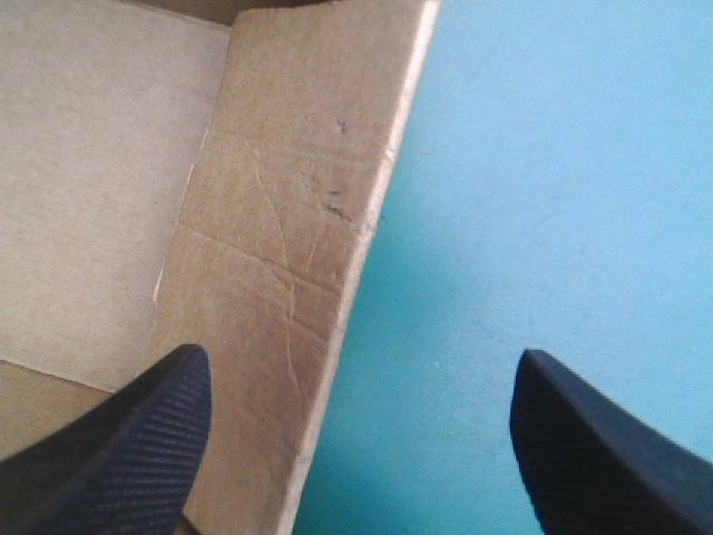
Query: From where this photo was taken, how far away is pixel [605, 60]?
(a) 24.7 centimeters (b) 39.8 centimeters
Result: a
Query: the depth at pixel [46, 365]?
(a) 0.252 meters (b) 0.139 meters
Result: a
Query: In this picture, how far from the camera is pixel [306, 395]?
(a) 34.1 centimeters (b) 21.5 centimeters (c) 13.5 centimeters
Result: c
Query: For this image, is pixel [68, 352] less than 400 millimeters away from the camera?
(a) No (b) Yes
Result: b
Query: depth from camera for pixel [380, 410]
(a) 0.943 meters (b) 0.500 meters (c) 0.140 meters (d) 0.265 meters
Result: d
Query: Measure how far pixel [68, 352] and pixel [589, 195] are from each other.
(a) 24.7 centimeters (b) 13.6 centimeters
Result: a
